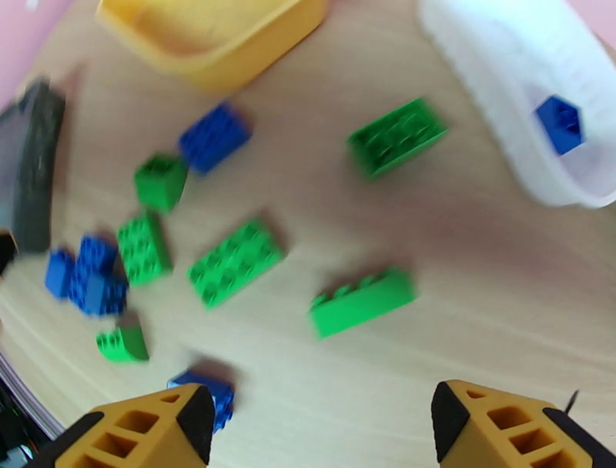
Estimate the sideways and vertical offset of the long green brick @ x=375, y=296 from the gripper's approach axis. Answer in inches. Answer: right 1.2 in, then down 1.1 in
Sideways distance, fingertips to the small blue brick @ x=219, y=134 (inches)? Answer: left 2.8 in
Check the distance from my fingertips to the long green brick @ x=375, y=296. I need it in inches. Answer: about 4.0 in
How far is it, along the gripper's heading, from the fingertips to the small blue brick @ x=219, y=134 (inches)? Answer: about 6.6 in
